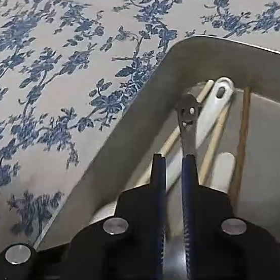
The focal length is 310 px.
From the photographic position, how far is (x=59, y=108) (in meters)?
0.294

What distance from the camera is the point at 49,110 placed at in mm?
296

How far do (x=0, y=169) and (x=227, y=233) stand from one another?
251 millimetres

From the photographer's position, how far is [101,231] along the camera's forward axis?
0.083 m

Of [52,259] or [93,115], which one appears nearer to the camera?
[52,259]

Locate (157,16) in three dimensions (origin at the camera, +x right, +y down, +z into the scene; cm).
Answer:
(1.8, -13.7, 32.7)

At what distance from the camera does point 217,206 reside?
0.311ft

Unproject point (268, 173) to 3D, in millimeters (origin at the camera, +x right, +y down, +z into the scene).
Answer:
(91, 26, 209)

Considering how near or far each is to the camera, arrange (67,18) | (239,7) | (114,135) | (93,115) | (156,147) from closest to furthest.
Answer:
(114,135) → (156,147) → (93,115) → (239,7) → (67,18)

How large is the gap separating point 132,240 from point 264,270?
0.118 feet

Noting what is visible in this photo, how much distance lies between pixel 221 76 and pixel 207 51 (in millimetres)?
27

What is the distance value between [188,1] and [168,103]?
0.155 metres

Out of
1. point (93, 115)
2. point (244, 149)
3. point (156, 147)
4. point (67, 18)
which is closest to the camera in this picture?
point (244, 149)

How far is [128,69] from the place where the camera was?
0.967 feet

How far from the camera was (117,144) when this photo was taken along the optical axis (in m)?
0.207

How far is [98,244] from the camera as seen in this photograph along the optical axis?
0.254 feet

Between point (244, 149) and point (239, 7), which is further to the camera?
point (239, 7)

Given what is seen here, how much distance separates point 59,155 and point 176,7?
20.5cm

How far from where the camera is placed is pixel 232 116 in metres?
0.238

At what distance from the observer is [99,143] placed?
26.1cm

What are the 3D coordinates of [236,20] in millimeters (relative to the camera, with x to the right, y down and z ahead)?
(98, -121, 292)

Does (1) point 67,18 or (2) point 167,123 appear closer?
(2) point 167,123

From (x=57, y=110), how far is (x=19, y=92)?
62 mm
